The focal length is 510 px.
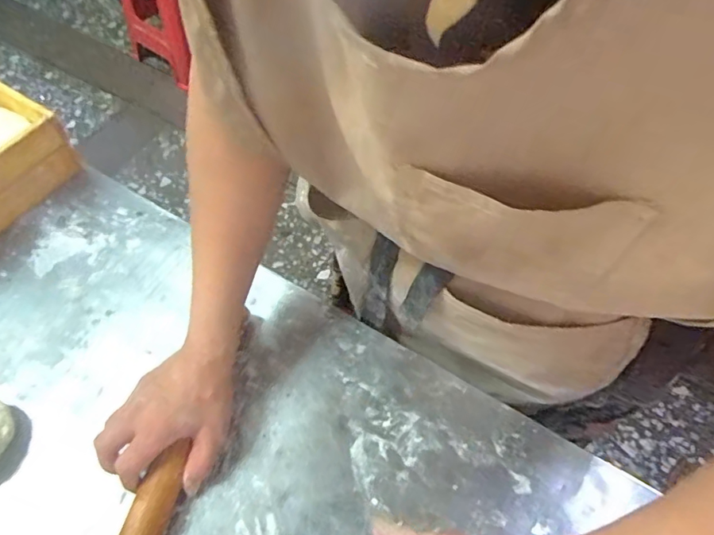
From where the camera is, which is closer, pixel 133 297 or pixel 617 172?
pixel 617 172

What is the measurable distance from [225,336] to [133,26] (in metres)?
1.74

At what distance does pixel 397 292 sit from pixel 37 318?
0.37m

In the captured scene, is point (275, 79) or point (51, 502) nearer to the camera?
point (275, 79)

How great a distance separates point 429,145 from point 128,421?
0.34m

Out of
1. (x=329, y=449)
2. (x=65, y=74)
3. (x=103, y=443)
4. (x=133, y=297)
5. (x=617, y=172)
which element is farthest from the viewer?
(x=65, y=74)

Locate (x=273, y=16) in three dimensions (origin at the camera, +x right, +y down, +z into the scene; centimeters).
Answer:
(-4.3, -12.6, 25.4)

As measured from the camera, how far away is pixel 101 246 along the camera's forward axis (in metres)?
0.54

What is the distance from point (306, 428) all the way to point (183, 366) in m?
0.13

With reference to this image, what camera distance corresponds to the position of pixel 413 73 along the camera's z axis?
0.533 feet

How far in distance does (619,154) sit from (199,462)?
1.193 feet

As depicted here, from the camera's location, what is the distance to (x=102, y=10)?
6.624 ft

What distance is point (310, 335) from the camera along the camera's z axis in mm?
503

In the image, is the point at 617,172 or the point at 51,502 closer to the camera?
the point at 617,172

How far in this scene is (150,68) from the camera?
186.7 cm

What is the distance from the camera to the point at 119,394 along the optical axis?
46.1 centimetres

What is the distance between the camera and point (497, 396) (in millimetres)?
525

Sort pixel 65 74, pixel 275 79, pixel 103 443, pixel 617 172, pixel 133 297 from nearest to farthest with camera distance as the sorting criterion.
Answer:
1. pixel 617 172
2. pixel 275 79
3. pixel 103 443
4. pixel 133 297
5. pixel 65 74

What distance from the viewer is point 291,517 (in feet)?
1.37

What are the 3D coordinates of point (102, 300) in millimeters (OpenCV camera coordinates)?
(-270, 34, 507)

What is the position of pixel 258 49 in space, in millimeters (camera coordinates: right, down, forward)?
(-53, -116, 269)

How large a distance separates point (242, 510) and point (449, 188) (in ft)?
1.11

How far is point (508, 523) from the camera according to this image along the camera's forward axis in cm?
42.5
